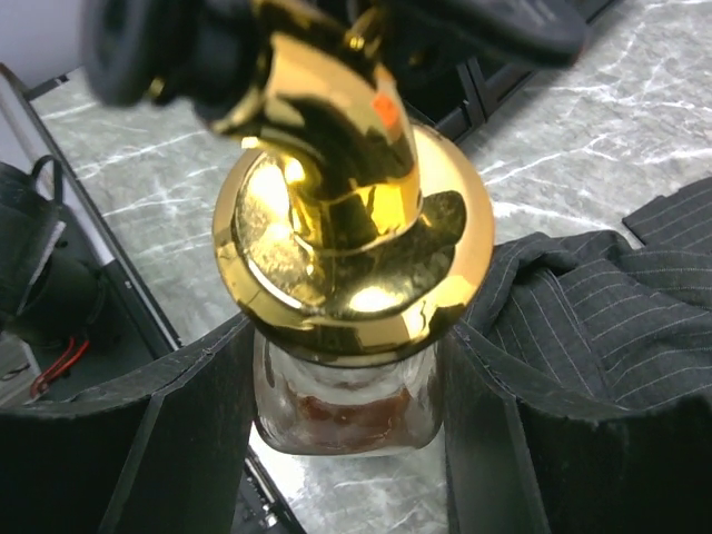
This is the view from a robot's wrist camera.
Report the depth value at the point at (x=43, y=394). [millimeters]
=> 306 mm
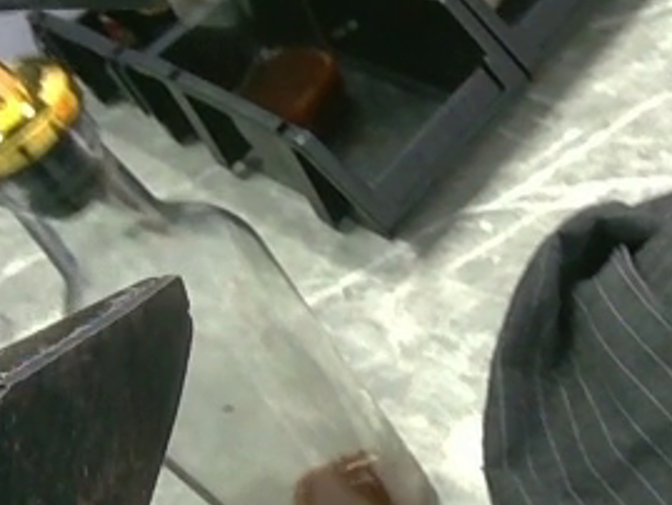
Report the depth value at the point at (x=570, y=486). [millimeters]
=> 372 mm
